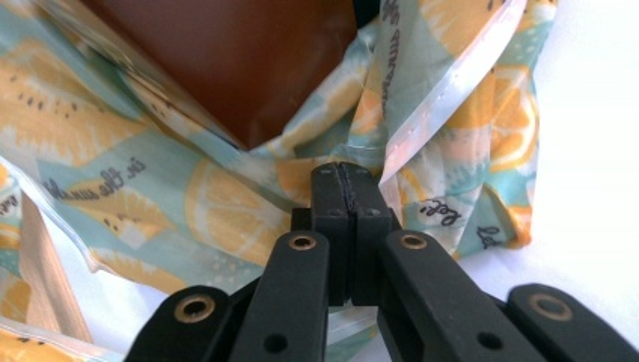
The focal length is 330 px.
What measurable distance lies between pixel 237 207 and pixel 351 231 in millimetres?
48

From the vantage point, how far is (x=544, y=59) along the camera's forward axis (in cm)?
11.6

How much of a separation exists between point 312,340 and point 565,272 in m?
0.084

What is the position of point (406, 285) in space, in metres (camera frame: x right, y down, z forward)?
(0.017, 0.020, 0.063)

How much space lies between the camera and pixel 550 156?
105mm

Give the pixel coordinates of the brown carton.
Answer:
(240, 52)

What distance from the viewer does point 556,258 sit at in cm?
9.5

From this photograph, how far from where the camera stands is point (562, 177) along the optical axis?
0.334 ft

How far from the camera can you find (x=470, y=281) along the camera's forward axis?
6.1cm

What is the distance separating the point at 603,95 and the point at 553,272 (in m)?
0.062

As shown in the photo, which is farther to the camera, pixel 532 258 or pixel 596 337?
pixel 532 258

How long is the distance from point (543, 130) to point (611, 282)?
49 millimetres

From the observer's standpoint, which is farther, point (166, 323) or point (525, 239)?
point (525, 239)

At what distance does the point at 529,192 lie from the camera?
101 mm

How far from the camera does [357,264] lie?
0.262 ft

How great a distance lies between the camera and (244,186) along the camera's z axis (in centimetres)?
12.2

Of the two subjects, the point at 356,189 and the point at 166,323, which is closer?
the point at 166,323

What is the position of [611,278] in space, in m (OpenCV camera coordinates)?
(0.081, 0.027, 0.090)
